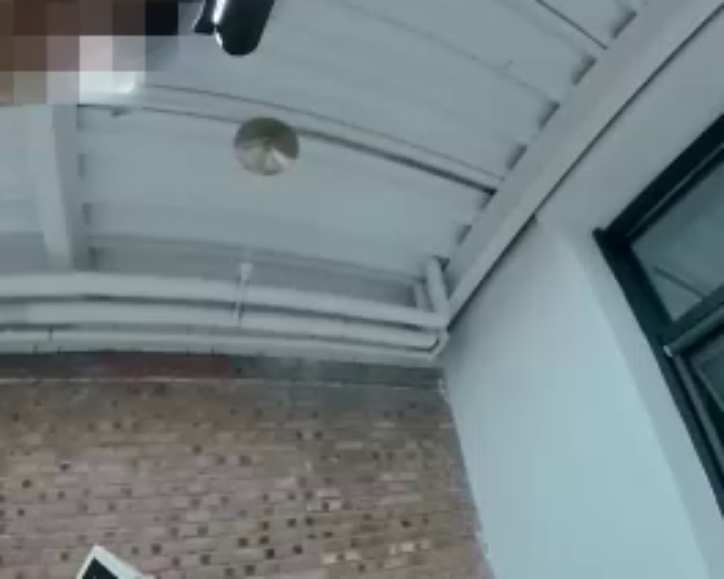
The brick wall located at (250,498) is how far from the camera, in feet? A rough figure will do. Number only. 5
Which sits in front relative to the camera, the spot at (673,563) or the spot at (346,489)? spot at (673,563)
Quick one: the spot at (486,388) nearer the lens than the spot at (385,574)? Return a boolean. false
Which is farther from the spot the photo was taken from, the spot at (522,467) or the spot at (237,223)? spot at (237,223)
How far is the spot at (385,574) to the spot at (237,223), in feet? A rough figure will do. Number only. 6
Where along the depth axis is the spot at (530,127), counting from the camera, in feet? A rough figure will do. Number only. 6
